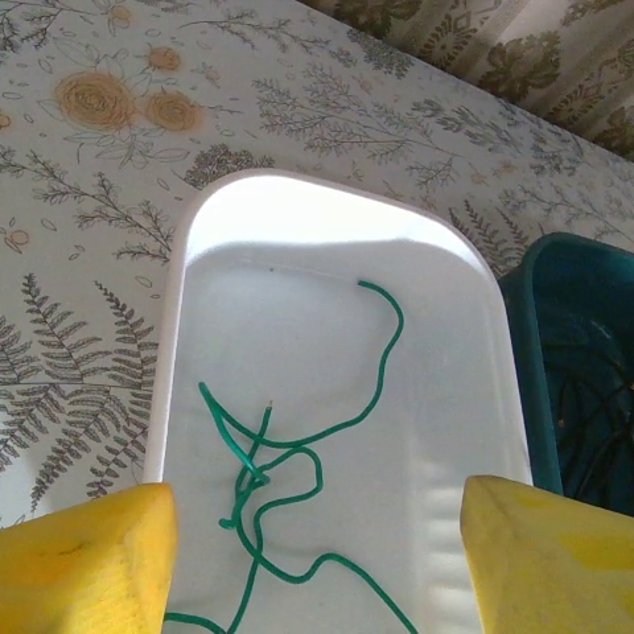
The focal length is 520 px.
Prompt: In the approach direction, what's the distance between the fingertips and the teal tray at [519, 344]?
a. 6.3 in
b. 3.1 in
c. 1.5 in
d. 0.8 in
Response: a

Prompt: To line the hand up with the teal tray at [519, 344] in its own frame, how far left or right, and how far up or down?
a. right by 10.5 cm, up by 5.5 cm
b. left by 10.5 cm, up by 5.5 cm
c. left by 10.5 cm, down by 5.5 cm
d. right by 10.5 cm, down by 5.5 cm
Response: d

